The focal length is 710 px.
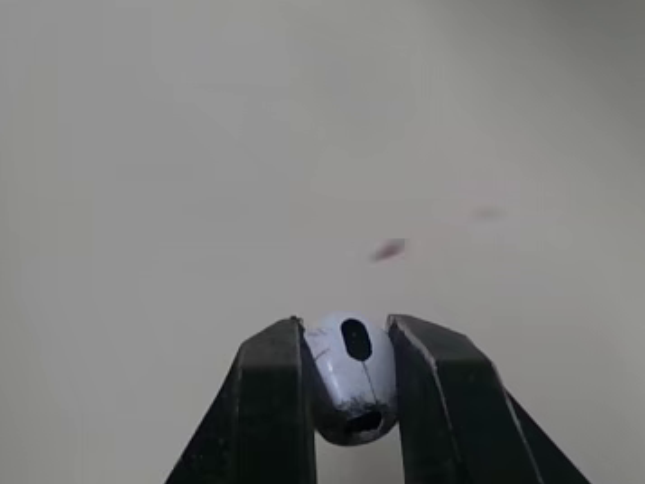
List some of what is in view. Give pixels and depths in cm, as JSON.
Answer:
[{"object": "white earbud", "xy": [345, 372], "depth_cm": 9.2}]

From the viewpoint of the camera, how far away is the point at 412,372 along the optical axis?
0.279ft

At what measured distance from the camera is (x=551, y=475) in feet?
0.218

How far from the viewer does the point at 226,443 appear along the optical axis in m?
0.069

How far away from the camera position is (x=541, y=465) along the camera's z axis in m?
0.067

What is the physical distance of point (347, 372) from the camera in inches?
3.62

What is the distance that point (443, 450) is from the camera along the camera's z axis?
0.072 meters

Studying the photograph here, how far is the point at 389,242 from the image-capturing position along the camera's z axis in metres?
0.150
